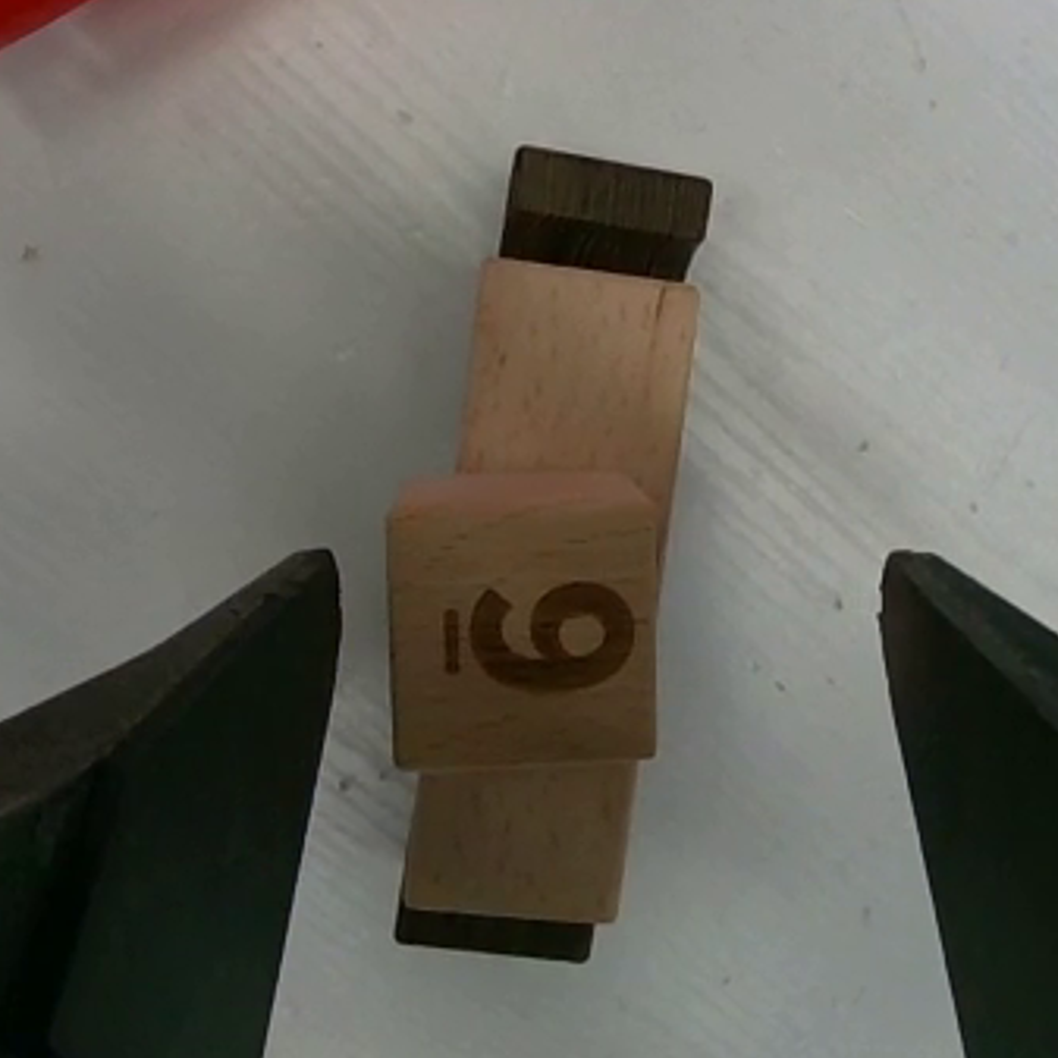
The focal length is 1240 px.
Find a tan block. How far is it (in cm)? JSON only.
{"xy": [519, 569], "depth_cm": 13.8}
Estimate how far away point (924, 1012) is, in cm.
22.0
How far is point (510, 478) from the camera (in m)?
0.16
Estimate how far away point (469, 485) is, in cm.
15.6
